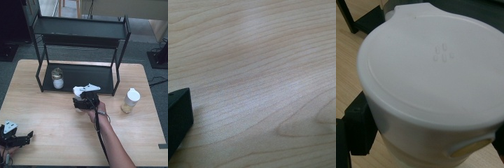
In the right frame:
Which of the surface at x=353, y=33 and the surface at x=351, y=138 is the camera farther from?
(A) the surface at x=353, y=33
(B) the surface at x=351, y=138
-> (A) the surface at x=353, y=33
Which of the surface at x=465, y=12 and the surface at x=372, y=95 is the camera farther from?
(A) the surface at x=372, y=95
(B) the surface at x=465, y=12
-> (B) the surface at x=465, y=12
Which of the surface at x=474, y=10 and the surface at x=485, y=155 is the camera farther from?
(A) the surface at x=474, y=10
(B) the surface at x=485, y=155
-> (A) the surface at x=474, y=10
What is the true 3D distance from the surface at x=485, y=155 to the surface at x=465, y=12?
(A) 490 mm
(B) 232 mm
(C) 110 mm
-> (B) 232 mm
